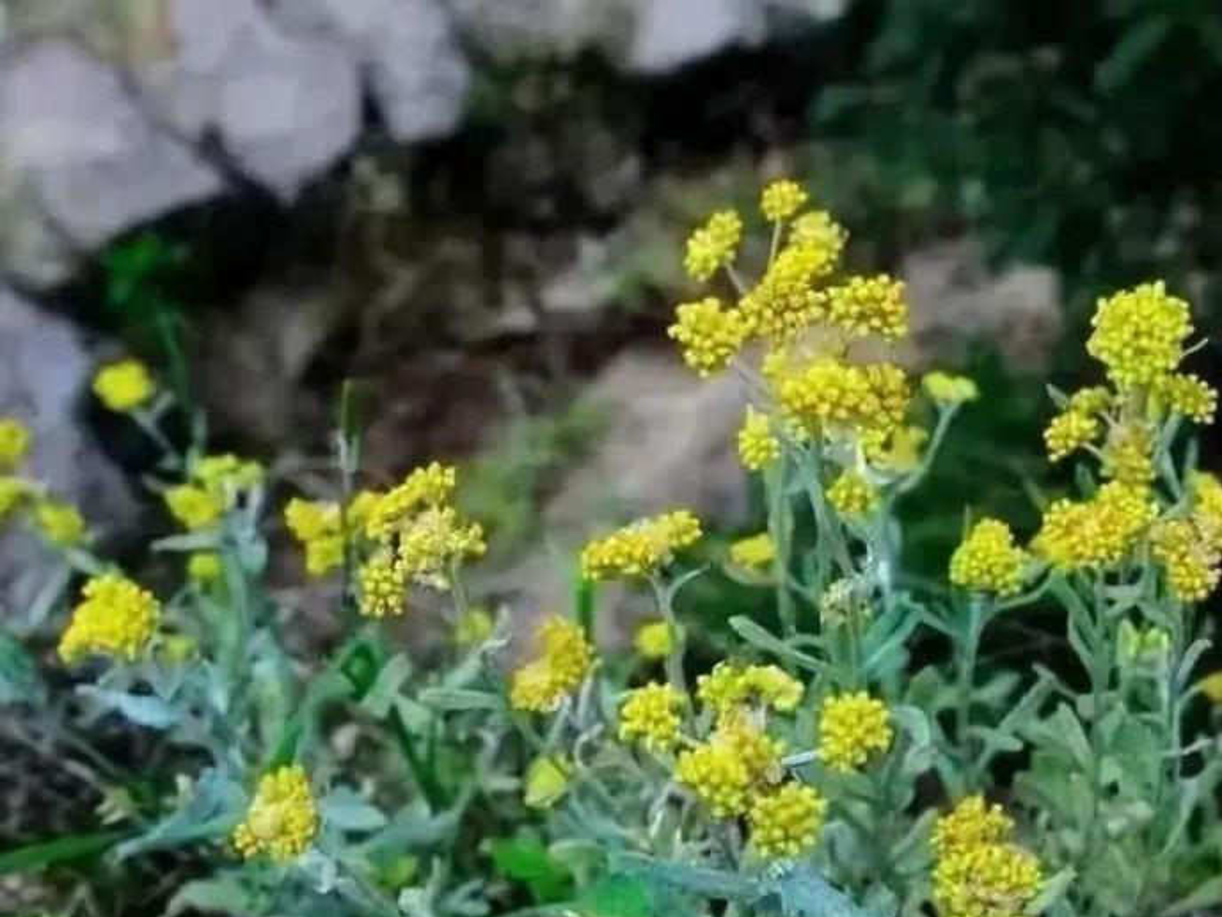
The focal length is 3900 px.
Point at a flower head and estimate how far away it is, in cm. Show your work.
Pixel: (640, 546)
Edge pixels: (581, 569), (700, 523)
Size in pixels = sqrt((700 - 581)^2 + (569 - 523)^2) = 128 px
True size: about 2.9 cm
Distance = focal length * true size / size in pixels = 3900 * 2.9 / 128 = 88.4 cm
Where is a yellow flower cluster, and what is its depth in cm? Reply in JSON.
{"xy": [983, 884], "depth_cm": 87.0}
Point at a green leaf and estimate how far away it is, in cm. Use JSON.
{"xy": [839, 916], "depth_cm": 85.3}
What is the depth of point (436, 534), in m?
0.876
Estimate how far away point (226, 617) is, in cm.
112.2
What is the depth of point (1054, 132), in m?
1.262
